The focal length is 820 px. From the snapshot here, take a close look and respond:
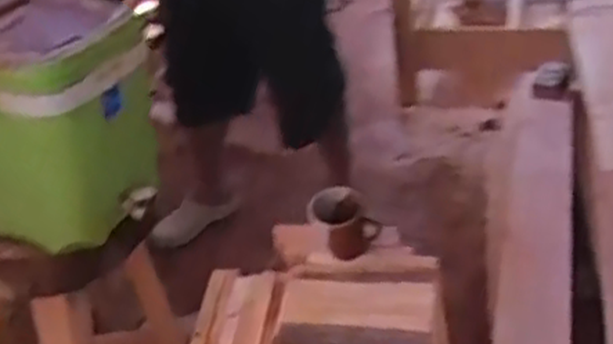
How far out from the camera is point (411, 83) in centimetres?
267.6

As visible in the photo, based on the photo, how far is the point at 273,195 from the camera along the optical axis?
7.574 feet

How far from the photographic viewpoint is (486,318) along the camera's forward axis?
5.731 ft

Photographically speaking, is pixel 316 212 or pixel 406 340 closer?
pixel 406 340

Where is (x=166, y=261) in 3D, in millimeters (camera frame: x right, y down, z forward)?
(-376, 242, 2233)

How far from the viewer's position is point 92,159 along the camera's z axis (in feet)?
4.058

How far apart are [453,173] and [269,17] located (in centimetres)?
70.3

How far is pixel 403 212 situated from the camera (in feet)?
7.138

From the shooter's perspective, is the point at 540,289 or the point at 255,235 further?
the point at 255,235

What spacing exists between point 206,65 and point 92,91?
0.904 metres

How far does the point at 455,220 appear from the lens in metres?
2.092

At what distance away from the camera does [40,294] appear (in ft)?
4.596

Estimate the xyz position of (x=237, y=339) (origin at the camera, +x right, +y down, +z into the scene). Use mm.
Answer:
(-91, 221, 1095)

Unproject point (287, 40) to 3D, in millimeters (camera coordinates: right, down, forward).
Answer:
(-45, -303, 1878)

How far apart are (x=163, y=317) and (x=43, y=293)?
0.493m

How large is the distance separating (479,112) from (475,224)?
24.21 inches

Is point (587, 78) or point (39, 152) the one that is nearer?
point (39, 152)

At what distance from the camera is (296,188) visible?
2264 mm

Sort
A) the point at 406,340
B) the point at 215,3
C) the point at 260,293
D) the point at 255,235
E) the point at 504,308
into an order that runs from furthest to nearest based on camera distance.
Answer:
the point at 255,235 → the point at 215,3 → the point at 504,308 → the point at 260,293 → the point at 406,340

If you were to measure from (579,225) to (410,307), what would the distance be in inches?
34.53

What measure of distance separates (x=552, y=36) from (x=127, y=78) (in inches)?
53.56

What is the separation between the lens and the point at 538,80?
2.229m

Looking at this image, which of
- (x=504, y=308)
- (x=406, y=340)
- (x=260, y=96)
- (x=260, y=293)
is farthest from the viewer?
(x=260, y=96)
